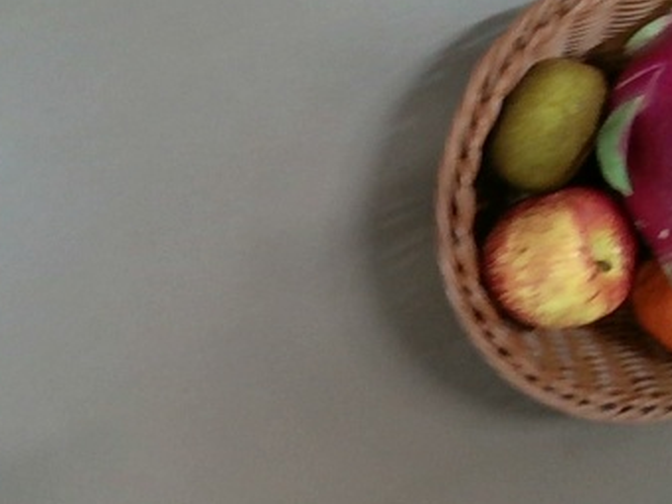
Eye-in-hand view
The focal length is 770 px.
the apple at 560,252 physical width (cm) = 8
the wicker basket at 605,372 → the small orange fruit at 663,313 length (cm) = 5
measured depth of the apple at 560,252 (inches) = 15
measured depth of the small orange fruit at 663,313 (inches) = 16
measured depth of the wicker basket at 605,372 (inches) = 17
